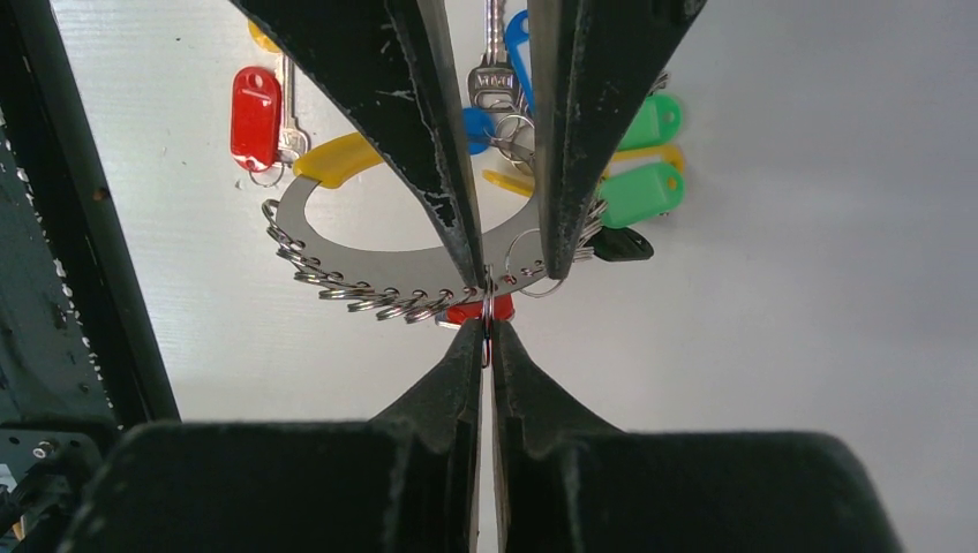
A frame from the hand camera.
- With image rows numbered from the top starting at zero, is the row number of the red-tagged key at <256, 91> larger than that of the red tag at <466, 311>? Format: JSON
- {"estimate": "no"}
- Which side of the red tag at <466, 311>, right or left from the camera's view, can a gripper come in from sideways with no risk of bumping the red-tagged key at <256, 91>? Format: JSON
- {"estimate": "right"}
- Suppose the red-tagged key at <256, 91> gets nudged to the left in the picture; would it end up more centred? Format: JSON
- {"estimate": "no"}
